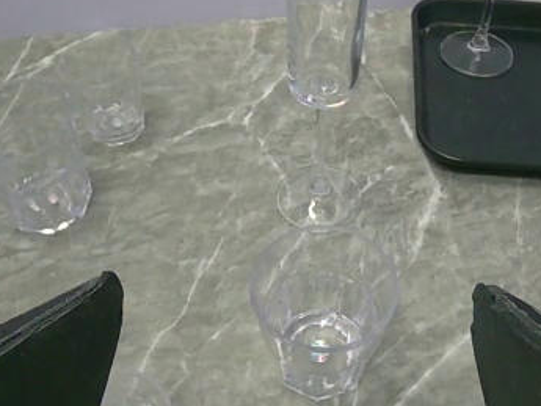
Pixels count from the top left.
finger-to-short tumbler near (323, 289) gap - 298 mm
